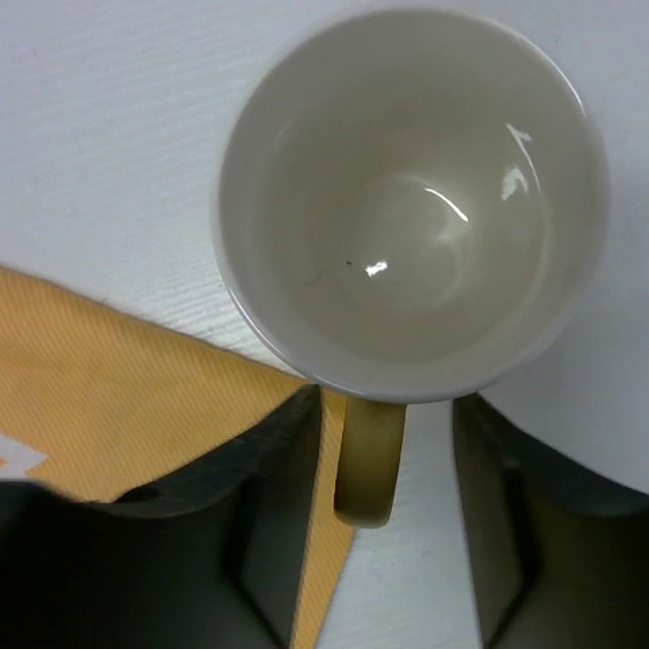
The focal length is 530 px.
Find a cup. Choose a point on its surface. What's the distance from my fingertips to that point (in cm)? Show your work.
Where the fingertips would meet: at (384, 397), depth ≈ 14.9 cm
Cup: at (411, 202), depth ≈ 13.5 cm
Ahead = object depth − fingertip depth = 13.5 − 14.9 = -1.4 cm
Right of the fingertips ≈ 0.7 cm
Down from the fingertips ≈ -5.1 cm
Straight-line distance = √(ahead² + right² + down²) = √((-1.4)² + 0.7² + (-5.1)²) = 5.3 cm
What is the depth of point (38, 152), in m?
0.21
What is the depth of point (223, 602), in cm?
6.8
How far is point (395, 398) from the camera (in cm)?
10.4
